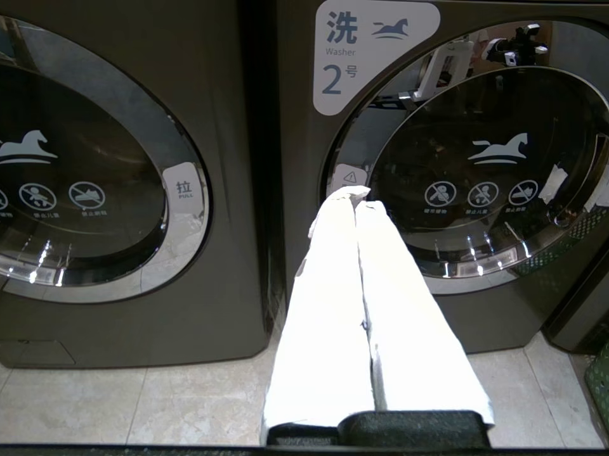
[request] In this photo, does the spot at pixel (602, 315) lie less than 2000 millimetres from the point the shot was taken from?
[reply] yes
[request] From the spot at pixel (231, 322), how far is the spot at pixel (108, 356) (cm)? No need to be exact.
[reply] about 32 centimetres
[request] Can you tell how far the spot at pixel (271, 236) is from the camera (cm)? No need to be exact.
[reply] about 89 centimetres
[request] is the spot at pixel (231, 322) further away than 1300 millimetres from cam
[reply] no
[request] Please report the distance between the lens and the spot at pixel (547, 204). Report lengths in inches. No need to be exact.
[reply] about 30 inches
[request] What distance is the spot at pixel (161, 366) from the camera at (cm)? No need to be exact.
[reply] about 109 centimetres
